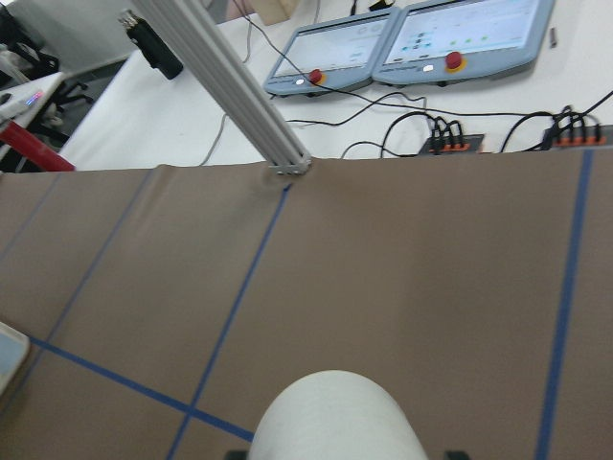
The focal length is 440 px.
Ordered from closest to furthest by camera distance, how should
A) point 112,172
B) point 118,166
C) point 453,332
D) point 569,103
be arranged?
1. point 453,332
2. point 569,103
3. point 112,172
4. point 118,166

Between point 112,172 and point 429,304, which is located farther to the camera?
point 112,172

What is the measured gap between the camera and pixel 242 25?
4.481 ft

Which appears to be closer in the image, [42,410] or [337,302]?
[337,302]

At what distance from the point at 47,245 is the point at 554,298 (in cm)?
100.4

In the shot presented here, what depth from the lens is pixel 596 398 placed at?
1.221 ft

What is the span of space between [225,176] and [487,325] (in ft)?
1.719

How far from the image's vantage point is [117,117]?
1.470 metres

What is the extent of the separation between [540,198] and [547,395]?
21.2cm

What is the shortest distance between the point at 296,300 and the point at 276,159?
234 mm

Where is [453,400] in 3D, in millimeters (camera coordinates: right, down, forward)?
(140, 165, 425)

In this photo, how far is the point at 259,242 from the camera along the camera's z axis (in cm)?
67.0

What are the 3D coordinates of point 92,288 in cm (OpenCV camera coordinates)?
(-39.9, 11.2, 82.1)

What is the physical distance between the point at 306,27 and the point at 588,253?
2.970 ft

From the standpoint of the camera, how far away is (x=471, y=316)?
458 mm

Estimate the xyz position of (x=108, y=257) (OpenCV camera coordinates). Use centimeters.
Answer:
(-38.2, 5.5, 84.9)

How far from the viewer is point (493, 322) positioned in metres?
0.445

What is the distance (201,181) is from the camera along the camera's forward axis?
83.5 cm

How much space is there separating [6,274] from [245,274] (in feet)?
2.341

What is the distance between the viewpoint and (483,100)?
74.1cm

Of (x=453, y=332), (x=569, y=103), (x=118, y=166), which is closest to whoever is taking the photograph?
(x=453, y=332)

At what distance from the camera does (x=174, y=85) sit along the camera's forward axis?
54.42 inches

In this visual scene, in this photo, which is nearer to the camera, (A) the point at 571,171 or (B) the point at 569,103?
(A) the point at 571,171
